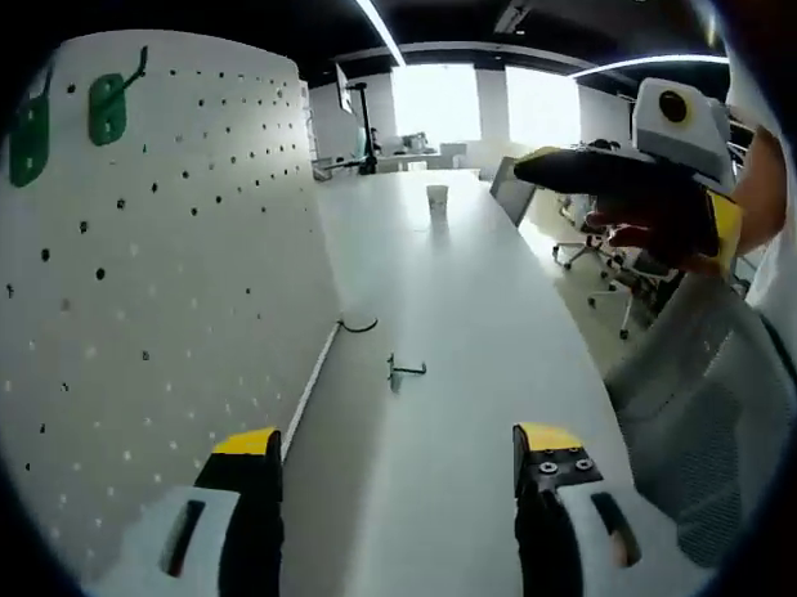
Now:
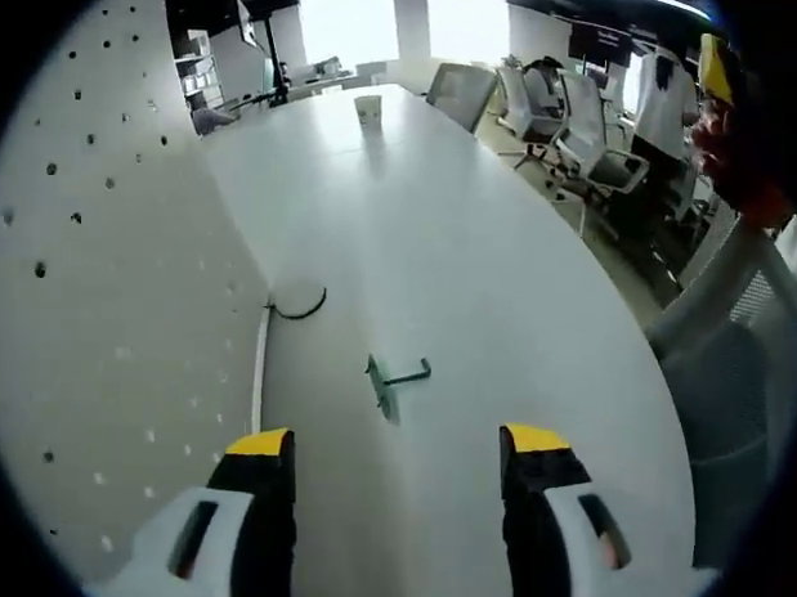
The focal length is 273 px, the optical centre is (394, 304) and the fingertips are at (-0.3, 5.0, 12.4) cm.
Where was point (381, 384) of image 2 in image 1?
[392, 369]
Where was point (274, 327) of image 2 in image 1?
[339, 336]
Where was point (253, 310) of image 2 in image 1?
[327, 323]
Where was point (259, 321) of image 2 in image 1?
[330, 331]
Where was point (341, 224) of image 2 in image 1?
[401, 280]
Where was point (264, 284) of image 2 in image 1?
[339, 306]
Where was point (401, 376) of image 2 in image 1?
[406, 368]
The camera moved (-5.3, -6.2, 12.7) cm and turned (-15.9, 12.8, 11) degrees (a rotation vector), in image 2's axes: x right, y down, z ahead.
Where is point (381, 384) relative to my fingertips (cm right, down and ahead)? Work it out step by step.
Same point in image 1: (392, 369)
Lens distortion: small
With the camera's turn undone = (392, 369) rotated by (15.9, -12.8, -11) degrees = (336, 298)
Parallax in y = 298 - 384 = -86 px
Pixels from centre = 298 - 304 = -6 px
Depth = (focal length × move down - pixels from centre × move ahead) / parallax = (273 × (-6.2) - (-6) × 12.7) / (-86) = (-1692.6 - (-76.2)) / (-86) = -1616.4 / (-86) = 18.8 cm
Right of the camera ≈ -1.0 cm
Down from the camera ≈ 5.7 cm
Offset = (right, down, depth) - fingertips = (-1.0, 5.7, 18.8) - (-0.3, 5.0, 12.4) = (-0.7, 0.7, 6.4) cm
Between the fingers? no
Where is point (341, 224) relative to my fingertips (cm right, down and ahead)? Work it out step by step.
Same point in image 1: (401, 280)
Lens distortion: too large to triangulate
Depth by eye ≈ 31.0 cm
Right of the camera ≈ -6.3 cm
Down from the camera ≈ -9.5 cm
Offset = (right, down, depth) - fingertips = (-6.3, -9.5, 31.0) - (-0.3, 5.0, 12.4) = (-6.0, -14.5, 18.6) cm
Between the fingers? no
